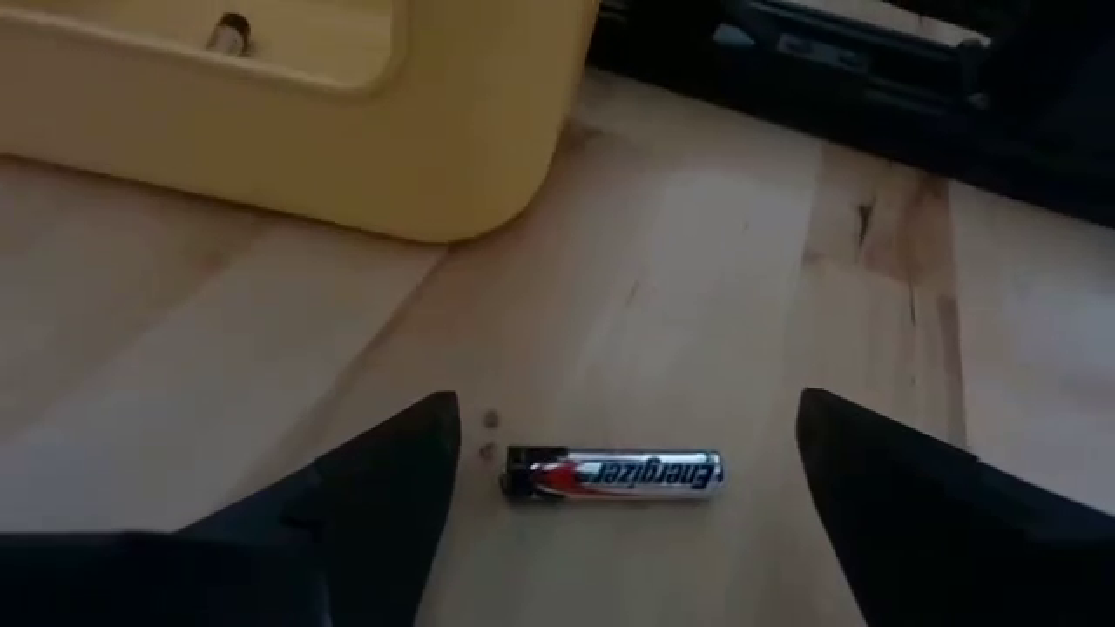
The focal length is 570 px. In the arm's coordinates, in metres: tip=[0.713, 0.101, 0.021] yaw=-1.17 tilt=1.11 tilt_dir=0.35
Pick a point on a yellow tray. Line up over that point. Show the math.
Yellow tray: pixel (349, 121)
Where the gripper would land: (606, 445)
Gap right in the image ~ -0.058 m
Gap up in the image ~ 0.051 m
Image right, in the arm's axes = (cos(yaw), sin(yaw)) = (cos(-1.17), sin(-1.17)) = (0.390, -0.921)
Image up, in the arm's axes = (-sin(yaw), cos(yaw)) = (0.921, 0.390)
Move = gap right * image right + gap up * image up = -0.058 * (0.390, -0.921) + 0.051 * (0.921, 0.390) = (0.024, 0.073) m
New position = tip + move = (0.713, 0.101) + (0.024, 0.073) = (0.737, 0.174) m
Distance to move = sqrt(0.024**2 + 0.073**2) = 0.077 m
Already lined up (within 0.02 m)? 0.077 >= 0.02, so no
